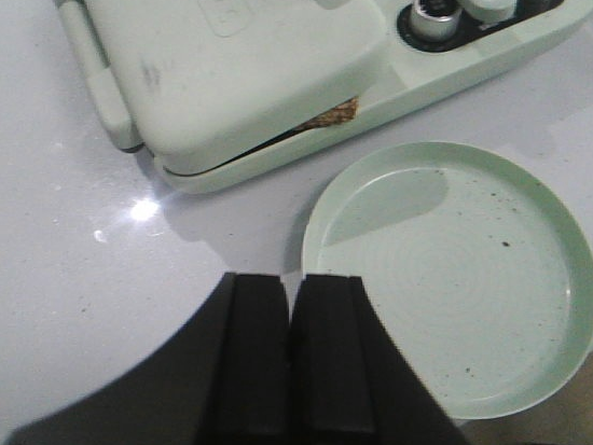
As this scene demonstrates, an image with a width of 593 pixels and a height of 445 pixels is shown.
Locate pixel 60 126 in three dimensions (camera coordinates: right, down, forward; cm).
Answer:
(-18.9, -7.7, 42.3)

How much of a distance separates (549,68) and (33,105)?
0.422 meters

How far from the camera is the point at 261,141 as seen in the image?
32.4cm

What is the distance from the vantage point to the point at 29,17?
47.4cm

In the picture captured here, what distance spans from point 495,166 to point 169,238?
23.7 centimetres

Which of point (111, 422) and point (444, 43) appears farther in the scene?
point (444, 43)

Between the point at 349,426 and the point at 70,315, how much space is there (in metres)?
0.329

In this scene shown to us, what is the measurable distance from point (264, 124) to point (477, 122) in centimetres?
18.7

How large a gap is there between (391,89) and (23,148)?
28.8cm

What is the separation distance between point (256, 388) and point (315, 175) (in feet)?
1.052

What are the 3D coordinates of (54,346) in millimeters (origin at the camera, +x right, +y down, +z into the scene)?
(-158, 80, 351)

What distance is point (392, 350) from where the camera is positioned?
9.1 cm

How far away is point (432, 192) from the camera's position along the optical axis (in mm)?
380

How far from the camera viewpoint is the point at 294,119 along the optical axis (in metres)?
0.319

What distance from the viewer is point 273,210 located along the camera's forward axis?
0.385 m

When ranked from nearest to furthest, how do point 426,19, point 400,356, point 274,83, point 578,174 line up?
point 400,356 → point 274,83 → point 426,19 → point 578,174

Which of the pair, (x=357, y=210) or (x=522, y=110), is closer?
(x=357, y=210)

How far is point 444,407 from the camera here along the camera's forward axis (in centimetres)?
31.8

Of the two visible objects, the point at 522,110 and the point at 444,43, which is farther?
the point at 522,110

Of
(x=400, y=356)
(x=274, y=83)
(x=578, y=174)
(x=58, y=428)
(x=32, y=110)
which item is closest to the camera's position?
(x=58, y=428)

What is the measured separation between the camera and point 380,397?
0.258 feet

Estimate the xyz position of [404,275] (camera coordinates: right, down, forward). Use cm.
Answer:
(7.2, 3.5, 35.6)

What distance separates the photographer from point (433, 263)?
35.9 cm
